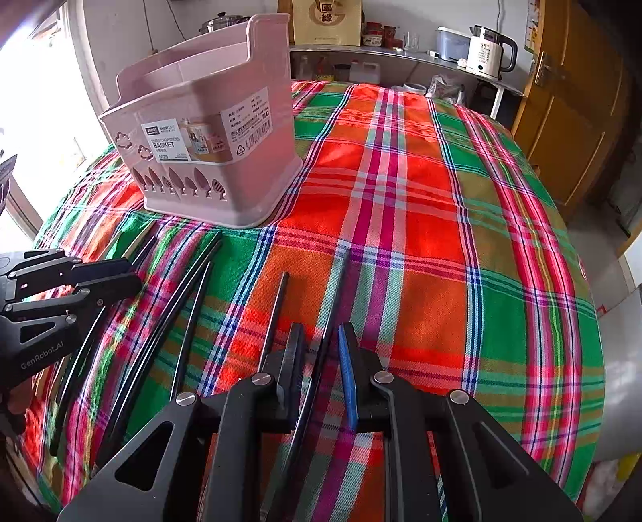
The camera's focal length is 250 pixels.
Guess how far pixel (455, 176) is from the lens.
[A] 19.9 centimeters
[B] 12.0 centimeters
[A]
Distance of pixel (456, 96) from the lens?
[A] 145.5 centimeters
[B] 58.1 centimeters
[C] 92.0 centimeters
[C]
What's the range from the camera to pixel (455, 181)?
[A] 159.2 centimeters
[B] 19.5 centimeters
[C] 79.0 centimeters
[D] 39.2 centimeters
[B]
what depth is pixel (304, 143) at
[A] 33.0 centimeters
[B] 23.2 centimeters
[B]
